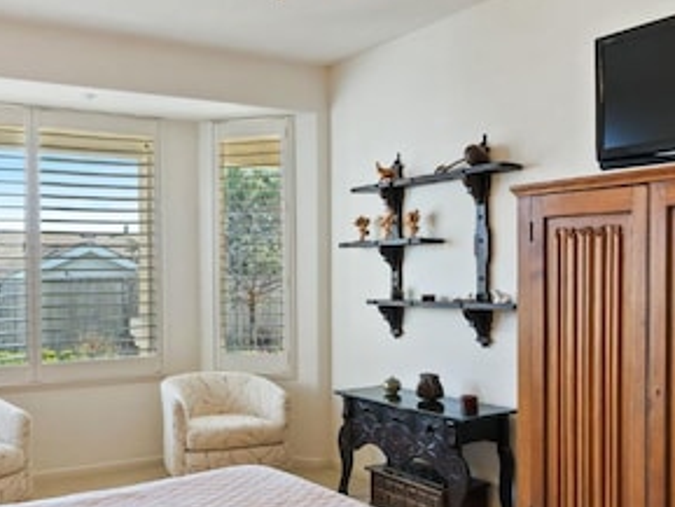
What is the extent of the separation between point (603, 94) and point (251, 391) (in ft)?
9.02

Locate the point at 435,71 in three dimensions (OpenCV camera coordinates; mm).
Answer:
(529, -1016, 4504)

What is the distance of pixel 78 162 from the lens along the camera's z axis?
5016 mm

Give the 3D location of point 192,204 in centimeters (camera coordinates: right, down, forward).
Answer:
(-103, -34, 545)

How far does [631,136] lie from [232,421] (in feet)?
8.80

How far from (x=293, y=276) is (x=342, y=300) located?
1.24 feet

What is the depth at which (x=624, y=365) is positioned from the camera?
2.94 meters

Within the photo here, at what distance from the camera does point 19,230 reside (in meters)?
4.77

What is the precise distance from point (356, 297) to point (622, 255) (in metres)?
2.34

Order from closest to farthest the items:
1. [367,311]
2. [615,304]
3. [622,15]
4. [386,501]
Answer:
[615,304] → [622,15] → [386,501] → [367,311]

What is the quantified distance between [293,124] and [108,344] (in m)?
1.94

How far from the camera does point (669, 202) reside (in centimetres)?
278

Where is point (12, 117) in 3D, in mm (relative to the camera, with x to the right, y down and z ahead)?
(-2048, -853, 4747)

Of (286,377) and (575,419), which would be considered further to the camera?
(286,377)

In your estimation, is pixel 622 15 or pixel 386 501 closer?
pixel 622 15

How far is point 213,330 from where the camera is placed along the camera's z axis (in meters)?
5.35

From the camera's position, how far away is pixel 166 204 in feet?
17.5

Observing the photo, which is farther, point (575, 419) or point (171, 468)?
point (171, 468)

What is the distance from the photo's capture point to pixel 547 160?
3894 mm

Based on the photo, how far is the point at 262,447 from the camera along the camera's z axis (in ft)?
15.0

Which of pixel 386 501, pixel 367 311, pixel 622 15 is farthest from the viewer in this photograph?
pixel 367 311

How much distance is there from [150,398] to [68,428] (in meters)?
0.59

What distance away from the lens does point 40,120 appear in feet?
15.9
